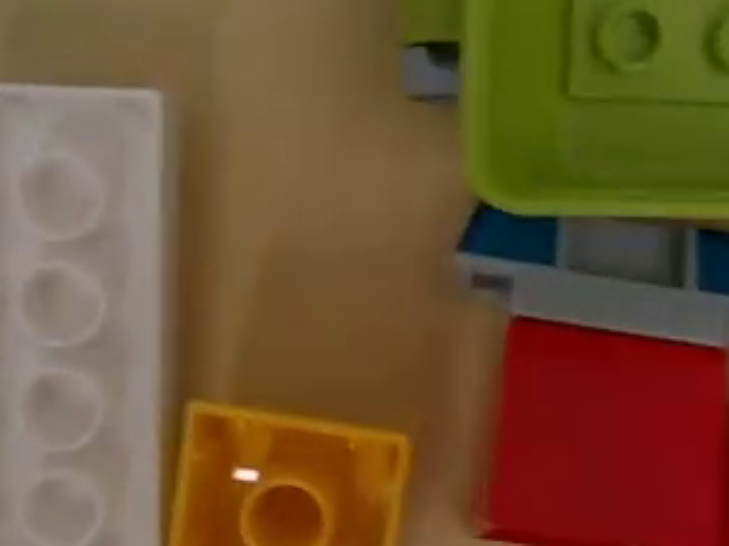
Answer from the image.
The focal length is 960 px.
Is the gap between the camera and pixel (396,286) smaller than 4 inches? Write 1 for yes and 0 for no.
0
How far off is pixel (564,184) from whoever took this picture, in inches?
Its depth is about 5.1 inches.
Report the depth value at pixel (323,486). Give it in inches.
Maybe 5.4 inches.
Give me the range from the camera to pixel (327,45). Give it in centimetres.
About 15.5 centimetres.
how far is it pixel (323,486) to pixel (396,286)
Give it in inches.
I get 1.4 inches.
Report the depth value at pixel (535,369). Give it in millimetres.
It's 134 millimetres away.
